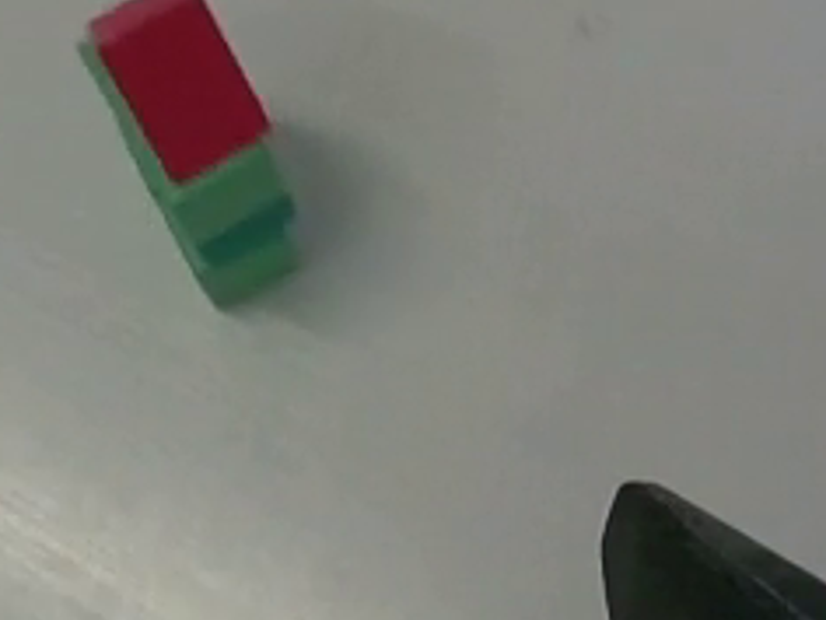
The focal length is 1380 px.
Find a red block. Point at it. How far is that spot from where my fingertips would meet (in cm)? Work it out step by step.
Where the fingertips would meet: pixel (204, 513), depth ~ 14.9 cm
Red block: pixel (162, 47), depth ~ 35.1 cm
Ahead = object depth - fingertip depth = 35.1 - 14.9 = 20.2 cm
Right of the fingertips ~ -1.9 cm
Down from the fingertips ~ -9.3 cm
Distance = sqrt(ahead**2 + right**2 + down**2) = sqrt(20.2**2 + (-1.9)**2 + (-9.3)**2) = 22.3 cm
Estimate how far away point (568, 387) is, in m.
0.398
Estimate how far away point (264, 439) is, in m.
0.411
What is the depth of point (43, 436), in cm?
42.5
